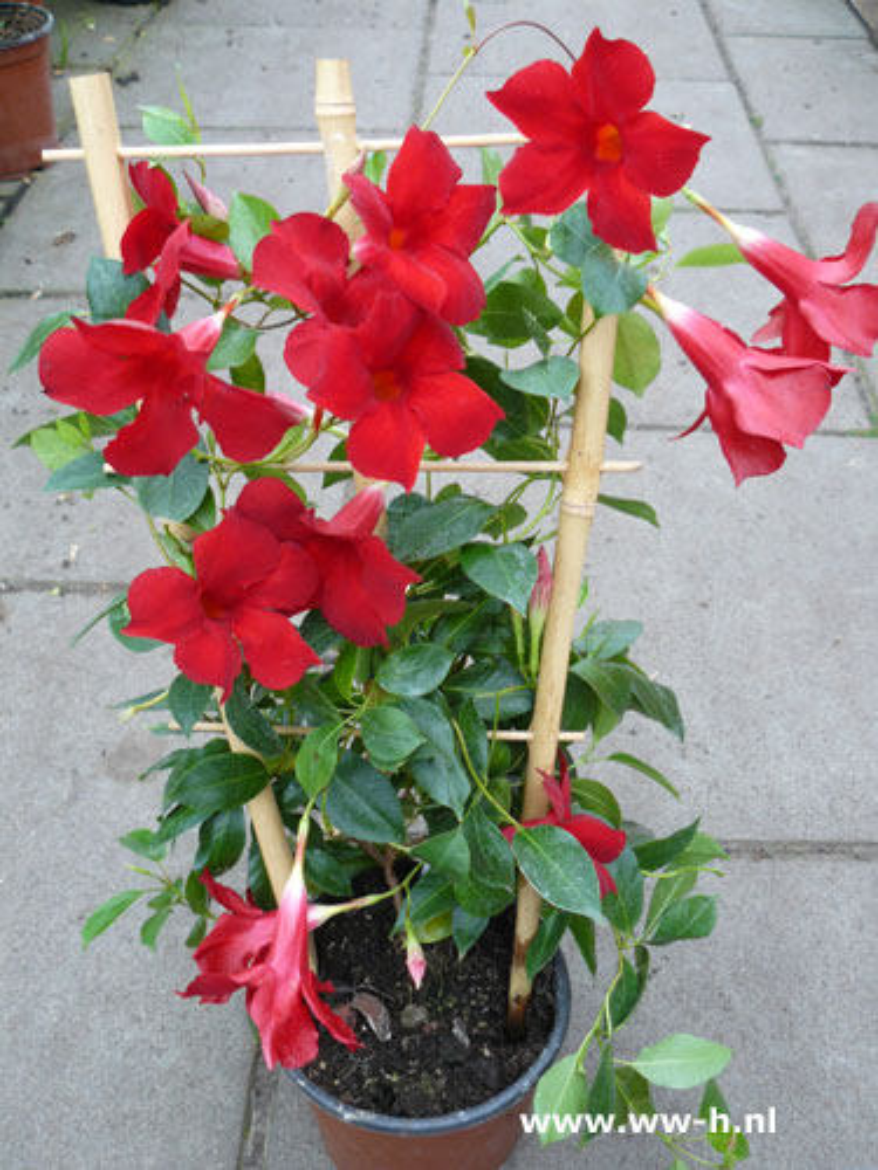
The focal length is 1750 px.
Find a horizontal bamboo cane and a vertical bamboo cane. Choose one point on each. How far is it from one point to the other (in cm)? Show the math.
Horizontal bamboo cane: pixel (277, 148), depth: about 83.5 cm
Vertical bamboo cane: pixel (565, 618), depth: about 94.3 cm
Gap across the image: about 26.9 cm
Depth gap = 94.3 - 83.5 = 10.8 cm
Total distance = sqrt(gap across the image^2 + depth gap^2) = sqrt(26.9^2 + 10.8^2) = 29.0 cm
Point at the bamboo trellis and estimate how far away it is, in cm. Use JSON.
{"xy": [572, 469], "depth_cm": 89.0}
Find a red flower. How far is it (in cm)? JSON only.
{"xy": [160, 391], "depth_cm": 74.0}
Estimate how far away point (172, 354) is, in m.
0.73
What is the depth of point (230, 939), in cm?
95.7
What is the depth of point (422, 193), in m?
0.73
